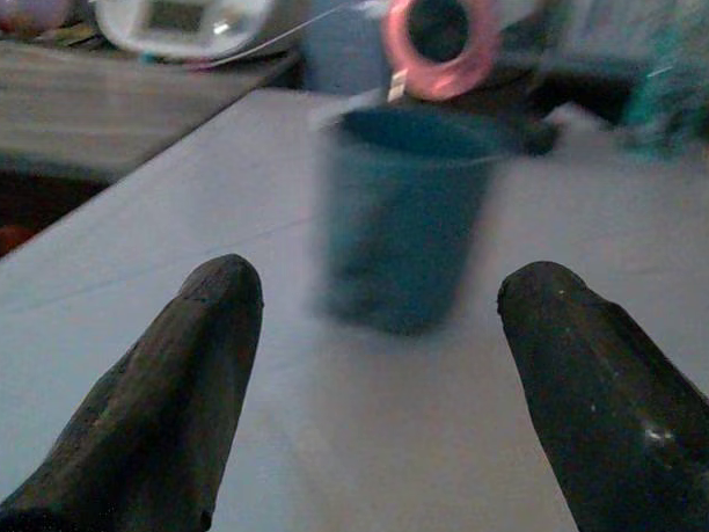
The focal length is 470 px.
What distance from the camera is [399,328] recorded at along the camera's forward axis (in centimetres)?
20.9

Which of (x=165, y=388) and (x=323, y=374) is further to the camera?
(x=323, y=374)

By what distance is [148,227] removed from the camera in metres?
0.28

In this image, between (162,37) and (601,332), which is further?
(162,37)

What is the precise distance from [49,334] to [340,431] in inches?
5.26

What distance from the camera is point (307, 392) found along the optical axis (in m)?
0.18

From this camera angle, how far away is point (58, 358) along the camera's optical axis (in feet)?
0.62

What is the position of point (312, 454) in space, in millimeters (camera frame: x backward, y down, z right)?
(-160, 64, -14)

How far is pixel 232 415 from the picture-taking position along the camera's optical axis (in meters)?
0.08

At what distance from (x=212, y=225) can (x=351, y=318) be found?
124mm

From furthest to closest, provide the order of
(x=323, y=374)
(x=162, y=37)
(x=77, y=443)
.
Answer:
(x=162, y=37) → (x=323, y=374) → (x=77, y=443)

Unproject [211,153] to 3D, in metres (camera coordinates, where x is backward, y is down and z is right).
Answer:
(-0.391, -0.094, -0.120)

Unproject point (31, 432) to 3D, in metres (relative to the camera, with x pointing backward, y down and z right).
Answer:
(-0.161, 0.057, -0.111)

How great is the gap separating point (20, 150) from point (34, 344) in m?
0.28

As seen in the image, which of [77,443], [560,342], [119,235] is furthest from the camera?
[119,235]

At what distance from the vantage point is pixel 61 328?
20.4 centimetres

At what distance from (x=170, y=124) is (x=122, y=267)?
0.833ft

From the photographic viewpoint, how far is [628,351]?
0.213 feet

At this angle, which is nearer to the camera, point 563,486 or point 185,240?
point 563,486

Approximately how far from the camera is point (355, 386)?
0.605 ft

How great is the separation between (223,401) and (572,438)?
0.06 m

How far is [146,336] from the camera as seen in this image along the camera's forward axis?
0.224ft

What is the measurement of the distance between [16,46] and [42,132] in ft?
1.55
